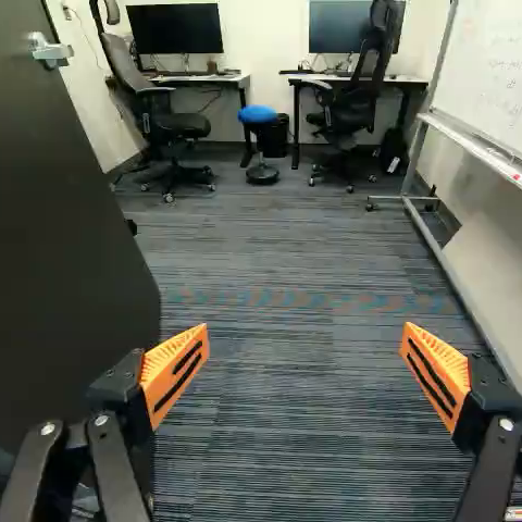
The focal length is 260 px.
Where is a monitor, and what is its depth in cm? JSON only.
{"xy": [164, 27], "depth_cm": 228.4}
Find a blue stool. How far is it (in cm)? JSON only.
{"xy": [257, 119], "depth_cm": 204.7}
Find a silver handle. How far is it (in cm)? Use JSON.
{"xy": [53, 54], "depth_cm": 63.2}
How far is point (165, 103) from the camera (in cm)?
214.9
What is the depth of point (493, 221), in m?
1.248
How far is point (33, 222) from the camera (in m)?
0.514
